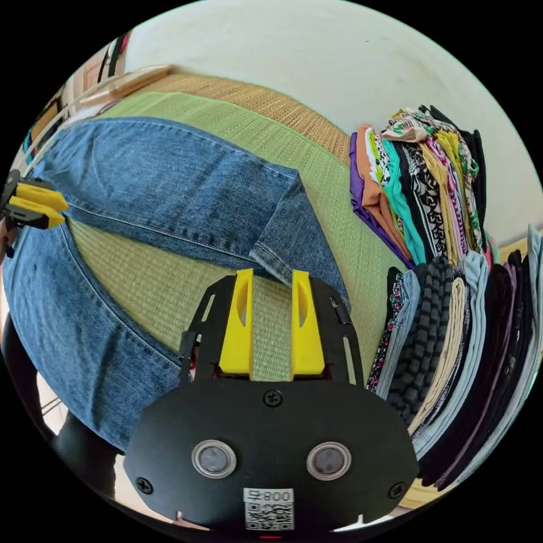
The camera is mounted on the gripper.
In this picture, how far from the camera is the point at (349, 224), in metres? 0.327 metres
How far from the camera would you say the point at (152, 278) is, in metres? 0.180 metres
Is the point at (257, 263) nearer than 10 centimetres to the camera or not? Nope
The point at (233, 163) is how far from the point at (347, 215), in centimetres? 26.7 centimetres
